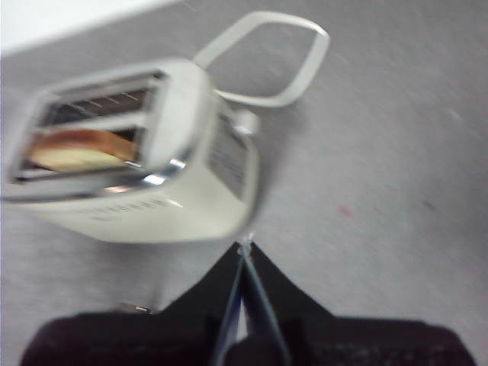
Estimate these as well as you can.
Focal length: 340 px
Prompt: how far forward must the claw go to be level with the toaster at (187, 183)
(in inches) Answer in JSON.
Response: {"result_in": 6.6}

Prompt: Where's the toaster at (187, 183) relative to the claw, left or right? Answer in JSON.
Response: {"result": "left"}

